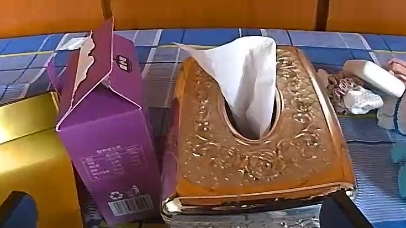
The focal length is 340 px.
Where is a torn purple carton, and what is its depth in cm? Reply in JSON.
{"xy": [106, 134], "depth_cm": 22.2}
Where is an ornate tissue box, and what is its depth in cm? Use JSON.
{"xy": [256, 151], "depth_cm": 19.9}
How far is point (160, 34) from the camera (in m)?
0.564
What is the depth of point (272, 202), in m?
0.177
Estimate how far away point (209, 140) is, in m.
0.214
